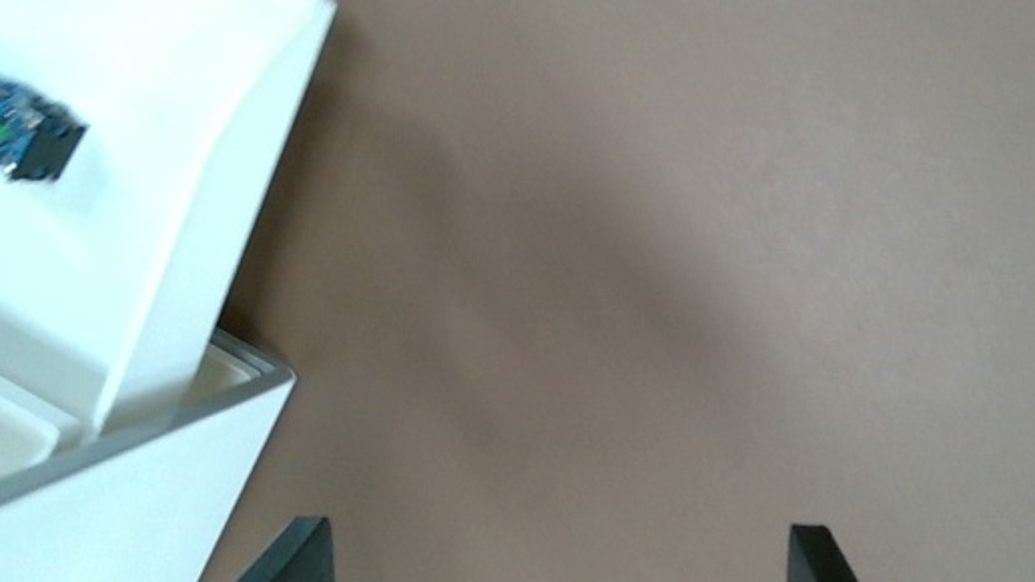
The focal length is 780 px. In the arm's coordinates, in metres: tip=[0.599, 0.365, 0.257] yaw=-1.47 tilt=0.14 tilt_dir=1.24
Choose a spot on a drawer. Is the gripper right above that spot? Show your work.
Drawer: at (155, 197)
Going straight down, the gripper lands at: (655, 344)
Error right in the picture ~ -0.238 m
Error up in the picture ~ 0.079 m
Picture right, in the arm's axes = (cos(yaw), sin(yaw)) = (cos(-1.47), sin(-1.47)) = (0.101, -0.995)
Picture up, in the arm's axes = (-sin(yaw), cos(yaw)) = (0.995, 0.101)
Move = error right * picture right + error up * picture up = -0.238 * (0.101, -0.995) + 0.079 * (0.995, 0.101) = (0.055, 0.245) m
Target = tip + move = (0.599, 0.365) + (0.055, 0.245) = (0.654, 0.610) m
Distance to move = sqrt(0.055**2 + 0.245**2) = 0.251 m
Lined up (within 0.02 m)? 0.251 >= 0.02, so no
